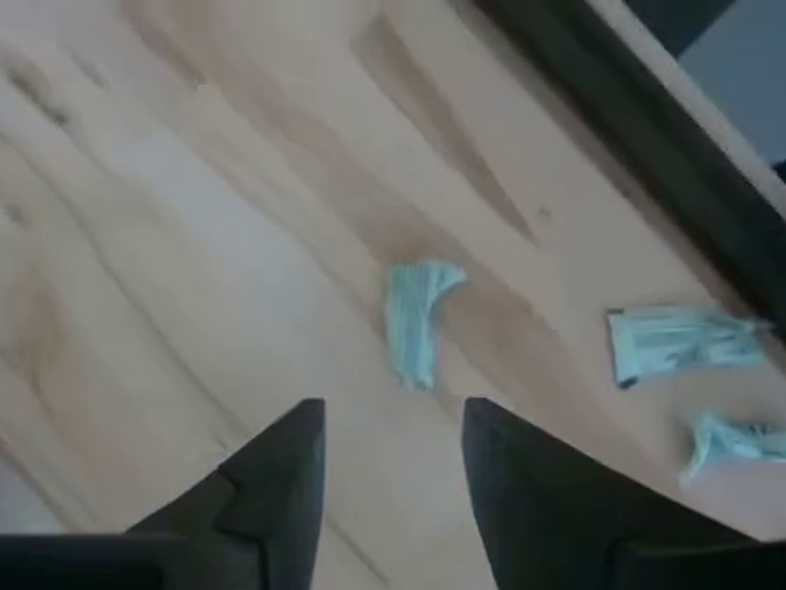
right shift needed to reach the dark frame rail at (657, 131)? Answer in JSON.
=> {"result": true}
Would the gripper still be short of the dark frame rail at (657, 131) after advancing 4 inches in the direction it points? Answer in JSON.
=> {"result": true}
